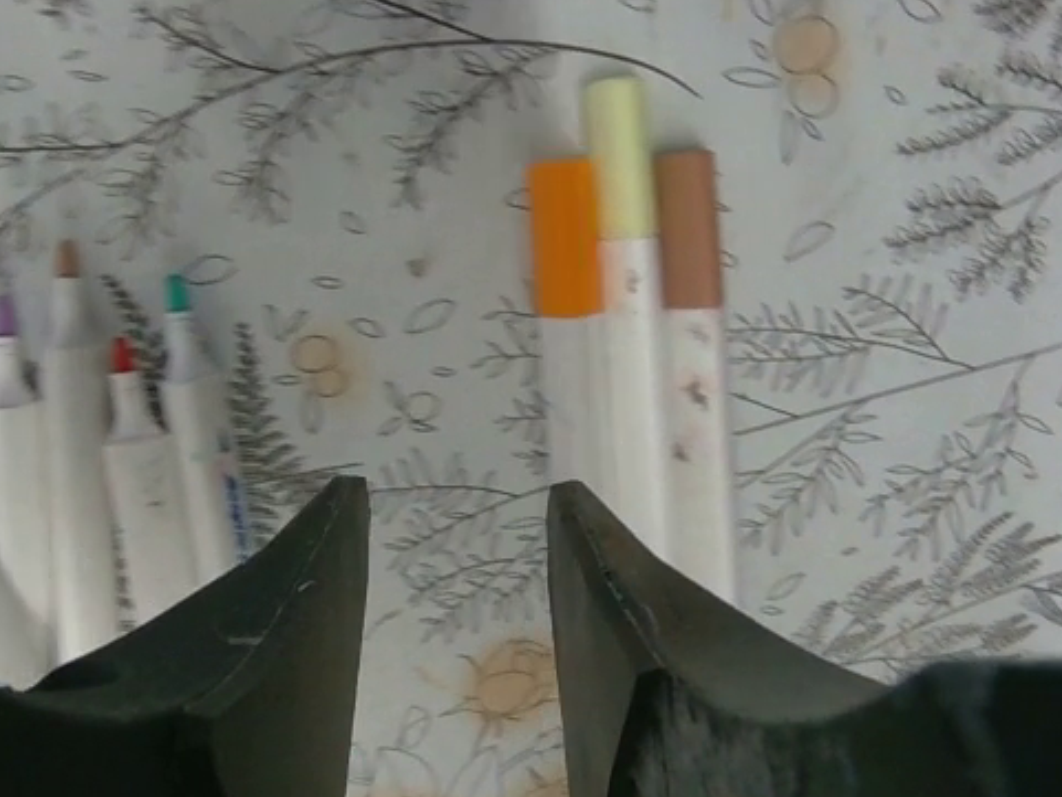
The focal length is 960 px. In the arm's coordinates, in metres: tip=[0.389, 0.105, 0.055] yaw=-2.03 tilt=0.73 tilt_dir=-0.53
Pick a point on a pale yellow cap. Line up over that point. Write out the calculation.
Pale yellow cap: pixel (614, 131)
Going straight down, the gripper lands at: (446, 436)
Offset right in the picture: about 0.032 m
Offset up in the picture: about 0.061 m
Picture right, in the arm's axes = (cos(yaw), sin(yaw)) = (cos(-2.03), sin(-2.03)) = (-0.443, -0.896)
Picture up, in the arm's axes = (-sin(yaw), cos(yaw)) = (0.896, -0.443)
Move = offset right * picture right + offset up * picture up = 0.032 * (-0.443, -0.896) + 0.061 * (0.896, -0.443) = (0.040, -0.056) m
New position = tip + move = (0.389, 0.105) + (0.040, -0.056) = (0.429, 0.049) m
Length of the move = sqrt(0.040^2 + (-0.056)^2) = 0.069 m
Lined up before moving (within 0.02 m)? 0.069 >= 0.02, so no
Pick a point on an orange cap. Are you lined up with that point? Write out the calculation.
Orange cap: pixel (561, 237)
Going straight down, the gripper lands at: (446, 436)
Offset right in the picture: about 0.023 m
Offset up in the picture: about 0.040 m
Picture right, in the arm's axes = (cos(yaw), sin(yaw)) = (cos(-2.03), sin(-2.03)) = (-0.443, -0.896)
Picture up, in the arm's axes = (-sin(yaw), cos(yaw)) = (0.896, -0.443)
Move = offset right * picture right + offset up * picture up = 0.023 * (-0.443, -0.896) + 0.040 * (0.896, -0.443) = (0.026, -0.038) m
New position = tip + move = (0.389, 0.105) + (0.026, -0.038) = (0.415, 0.067) m
Length of the move = sqrt(0.026^2 + (-0.038)^2) = 0.046 m
Lined up (within 0.02 m)? 0.046 >= 0.02, so no
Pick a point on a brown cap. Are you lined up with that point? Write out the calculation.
Brown cap: pixel (687, 228)
Going straight down, the gripper lands at: (446, 436)
Offset right in the picture: about 0.048 m
Offset up in the picture: about 0.043 m
Picture right, in the arm's axes = (cos(yaw), sin(yaw)) = (cos(-2.03), sin(-2.03)) = (-0.443, -0.896)
Picture up, in the arm's axes = (-sin(yaw), cos(yaw)) = (0.896, -0.443)
Move = offset right * picture right + offset up * picture up = 0.048 * (-0.443, -0.896) + 0.043 * (0.896, -0.443) = (0.017, -0.062) m
New position = tip + move = (0.389, 0.105) + (0.017, -0.062) = (0.406, 0.043) m
Length of the move = sqrt(0.017^2 + (-0.062)^2) = 0.064 m
Lined up (within 0.02 m)? 0.064 >= 0.02, so no
